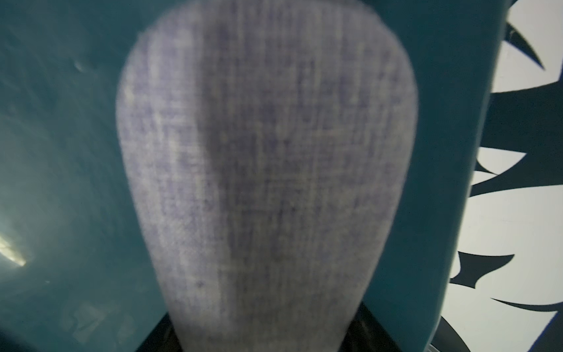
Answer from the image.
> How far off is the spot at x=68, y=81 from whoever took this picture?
6.0 cm
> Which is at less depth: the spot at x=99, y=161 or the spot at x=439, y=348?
the spot at x=99, y=161
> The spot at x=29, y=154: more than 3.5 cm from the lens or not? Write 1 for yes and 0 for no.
1
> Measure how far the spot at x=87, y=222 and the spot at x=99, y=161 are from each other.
2.2 cm
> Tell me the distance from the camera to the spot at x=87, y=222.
7.5 cm
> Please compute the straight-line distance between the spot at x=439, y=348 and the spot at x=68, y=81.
65.4 cm
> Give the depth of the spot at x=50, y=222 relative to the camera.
6.9 cm
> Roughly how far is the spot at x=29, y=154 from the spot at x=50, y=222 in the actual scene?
2.2 cm
